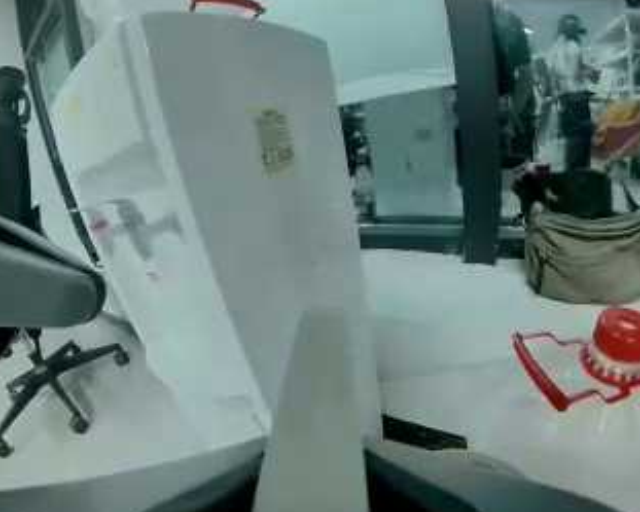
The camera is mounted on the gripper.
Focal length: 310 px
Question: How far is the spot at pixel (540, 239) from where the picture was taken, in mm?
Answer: 474 mm

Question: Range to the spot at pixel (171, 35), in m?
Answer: 0.207 m

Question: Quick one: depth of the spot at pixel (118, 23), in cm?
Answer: 19.3 cm

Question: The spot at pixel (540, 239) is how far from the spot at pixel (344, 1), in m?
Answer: 0.704 m

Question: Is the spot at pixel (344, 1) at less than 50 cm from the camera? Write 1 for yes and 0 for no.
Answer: 0

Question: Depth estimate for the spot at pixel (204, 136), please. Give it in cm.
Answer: 24.6 cm

